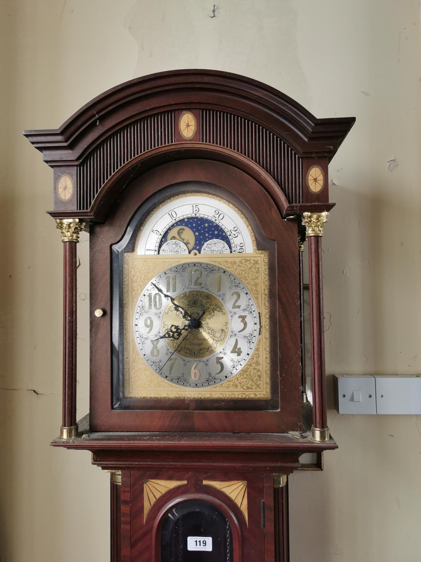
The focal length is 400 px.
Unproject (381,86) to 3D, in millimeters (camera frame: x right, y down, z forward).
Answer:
(553, -626, 1298)

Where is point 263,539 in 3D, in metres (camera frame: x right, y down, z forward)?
(0.12, 0.59, 0.92)

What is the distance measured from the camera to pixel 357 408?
4.06 ft

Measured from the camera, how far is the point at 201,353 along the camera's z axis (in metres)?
0.97

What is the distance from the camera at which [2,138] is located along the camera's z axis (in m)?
1.38

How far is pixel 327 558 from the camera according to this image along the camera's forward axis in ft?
4.13

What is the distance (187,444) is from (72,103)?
3.80 feet

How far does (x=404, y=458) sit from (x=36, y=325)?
125 cm

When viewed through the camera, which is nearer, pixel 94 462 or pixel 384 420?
pixel 94 462

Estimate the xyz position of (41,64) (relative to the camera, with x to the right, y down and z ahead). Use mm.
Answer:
(-578, -742, 1379)

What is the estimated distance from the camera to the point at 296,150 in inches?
36.2

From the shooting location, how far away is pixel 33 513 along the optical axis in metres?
1.32

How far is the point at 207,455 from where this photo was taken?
924mm

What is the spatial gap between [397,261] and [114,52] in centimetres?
117

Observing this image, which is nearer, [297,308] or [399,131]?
[297,308]

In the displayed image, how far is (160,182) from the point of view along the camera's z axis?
3.24 feet

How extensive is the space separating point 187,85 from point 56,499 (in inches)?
51.5

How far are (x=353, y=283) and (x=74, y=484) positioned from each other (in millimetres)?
1116

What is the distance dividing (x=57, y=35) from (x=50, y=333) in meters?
1.02

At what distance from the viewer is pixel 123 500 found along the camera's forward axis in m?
0.95

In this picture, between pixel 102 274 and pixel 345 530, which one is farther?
pixel 345 530
